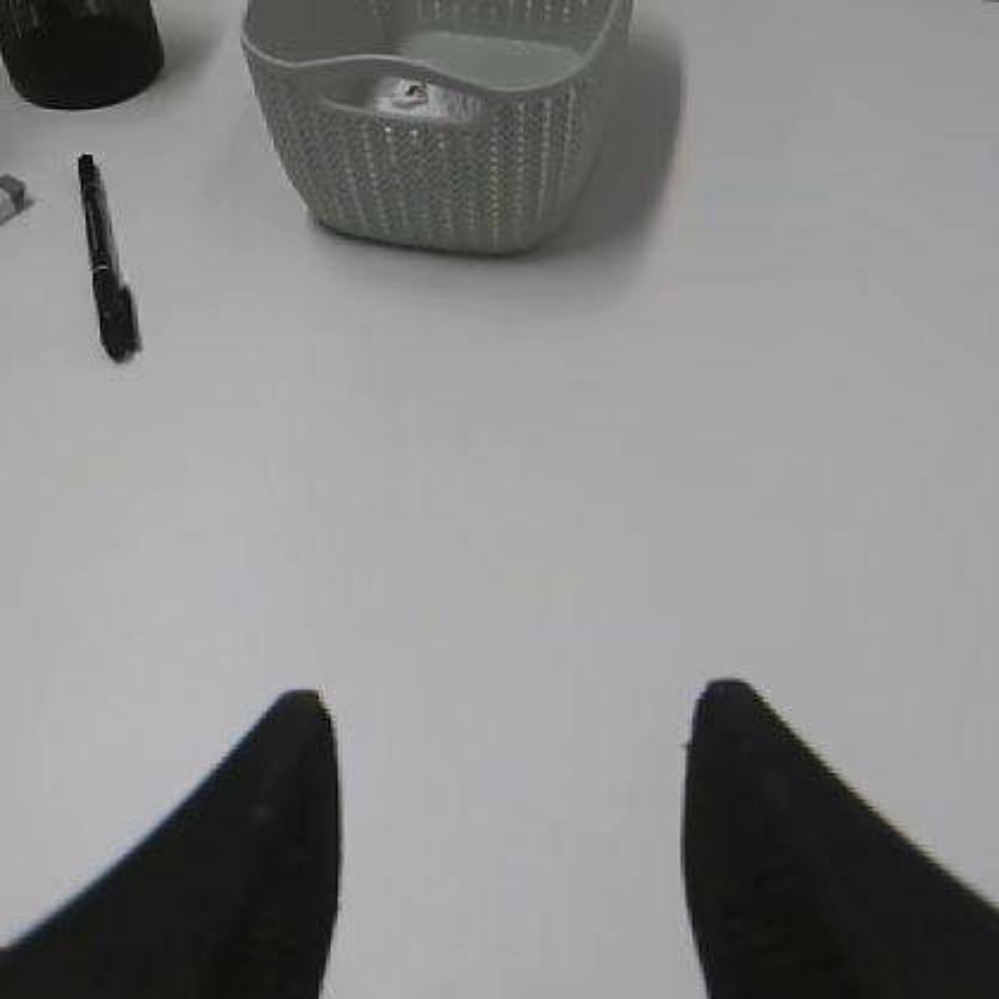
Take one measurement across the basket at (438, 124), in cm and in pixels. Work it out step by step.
Real size ≈ 13.8 cm
Opposite edges: (269, 127), (605, 127)
Apparent size = 605 - 269 = 336 px
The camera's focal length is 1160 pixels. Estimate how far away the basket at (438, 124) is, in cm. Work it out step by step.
Distance from the camera = focal length · real size / apparent size = 1160 · 13.8 / 336 = 47.6 cm
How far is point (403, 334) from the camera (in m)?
0.484
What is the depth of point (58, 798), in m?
0.358
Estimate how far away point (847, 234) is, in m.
0.521
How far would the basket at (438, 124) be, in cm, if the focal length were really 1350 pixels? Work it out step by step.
Distance from the camera = focal length · real size / apparent size = 1350 · 13.8 / 336 = 55.4 cm
